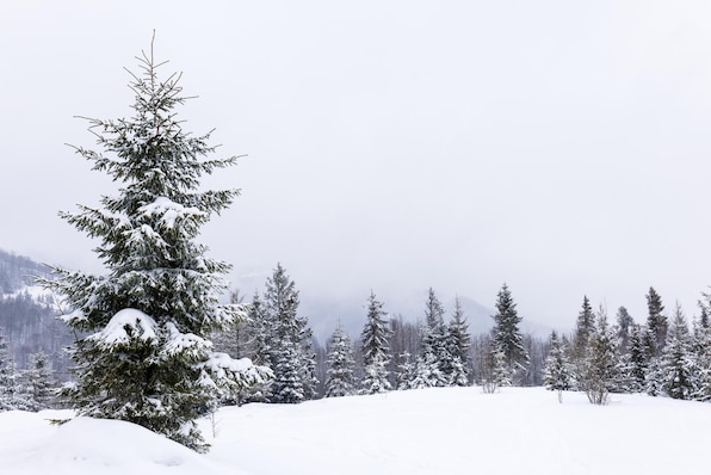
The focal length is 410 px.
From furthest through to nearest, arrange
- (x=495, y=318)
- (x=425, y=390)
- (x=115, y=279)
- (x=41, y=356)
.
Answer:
(x=495, y=318) → (x=41, y=356) → (x=425, y=390) → (x=115, y=279)

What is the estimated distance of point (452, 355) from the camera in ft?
154

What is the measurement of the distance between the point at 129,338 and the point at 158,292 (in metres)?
1.23

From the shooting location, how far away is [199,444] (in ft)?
27.1

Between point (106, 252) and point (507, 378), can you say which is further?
point (507, 378)

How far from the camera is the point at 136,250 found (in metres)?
7.50

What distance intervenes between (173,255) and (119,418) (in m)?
2.98

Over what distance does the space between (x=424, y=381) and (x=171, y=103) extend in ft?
137

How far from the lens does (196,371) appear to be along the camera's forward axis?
7771mm

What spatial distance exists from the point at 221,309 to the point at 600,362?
1992 centimetres

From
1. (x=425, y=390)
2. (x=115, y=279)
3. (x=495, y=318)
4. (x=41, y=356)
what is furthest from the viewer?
(x=495, y=318)

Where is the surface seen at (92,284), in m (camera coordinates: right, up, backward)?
(-4.66, -0.84, -7.38)

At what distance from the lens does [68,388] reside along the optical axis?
7.29m

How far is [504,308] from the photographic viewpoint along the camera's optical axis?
50.5 meters

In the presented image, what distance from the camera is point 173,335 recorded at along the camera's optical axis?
723 cm

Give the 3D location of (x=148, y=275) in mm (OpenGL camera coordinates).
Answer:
(-3699, -675, -7435)

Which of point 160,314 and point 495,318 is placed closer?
point 160,314

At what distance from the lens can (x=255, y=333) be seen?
3612cm

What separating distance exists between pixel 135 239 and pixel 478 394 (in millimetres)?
27232

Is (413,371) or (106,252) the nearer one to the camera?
(106,252)

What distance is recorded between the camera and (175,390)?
741 centimetres

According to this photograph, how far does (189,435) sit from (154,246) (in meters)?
3.62

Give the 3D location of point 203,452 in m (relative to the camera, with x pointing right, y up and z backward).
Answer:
(-2.98, -4.23, -8.12)
